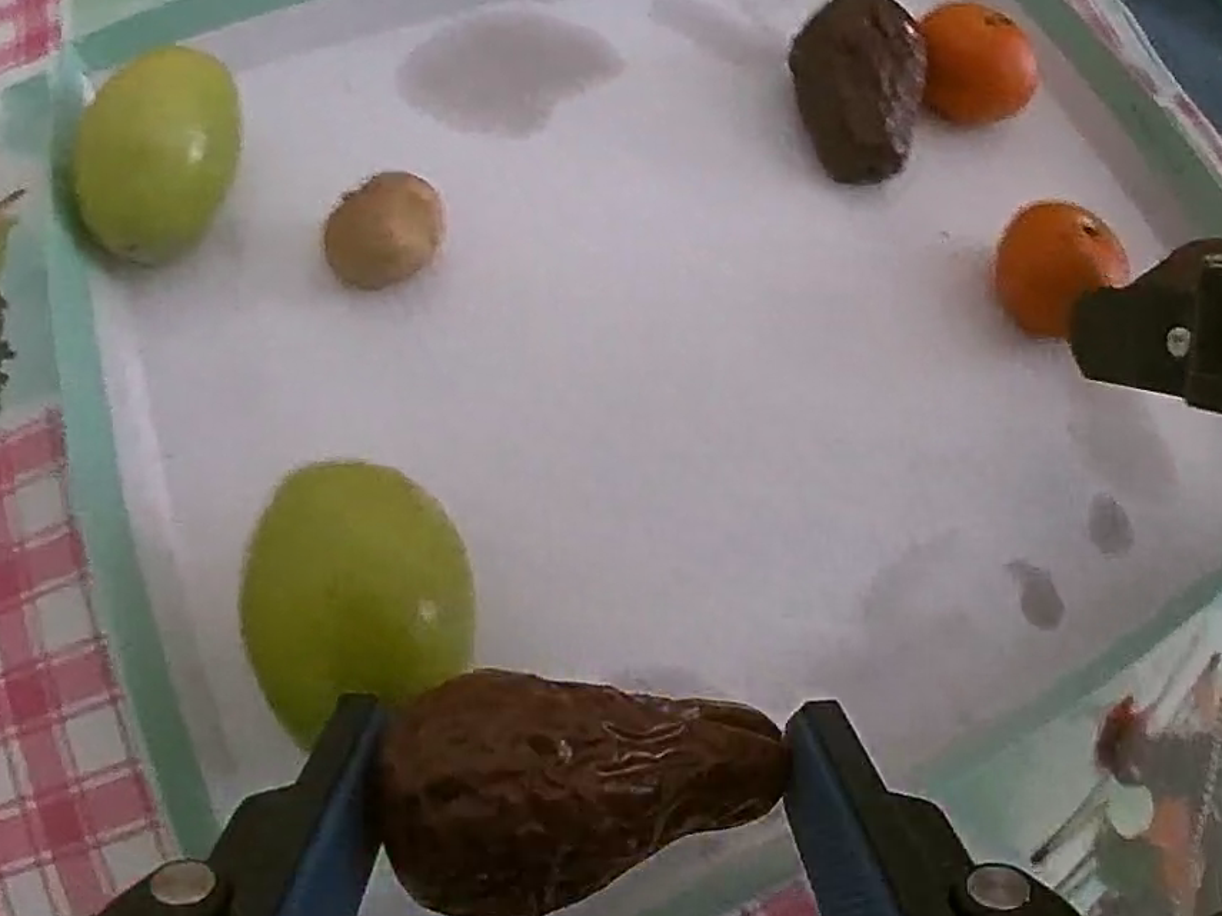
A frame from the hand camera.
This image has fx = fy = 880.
Estimate the small round brown fruit near (386,227)'s real width, not how big it looks in the image.

Measured across, the small round brown fruit near (386,227) comes to 0.027 m.

What distance separates the small round brown fruit near (386,227) from the camera?

Seen from the camera, the small round brown fruit near (386,227) lies at a depth of 0.171 m.

What's the camera depth reading for the green apple near (353,583)?

Measured from the camera, the green apple near (353,583) is 0.128 m away.

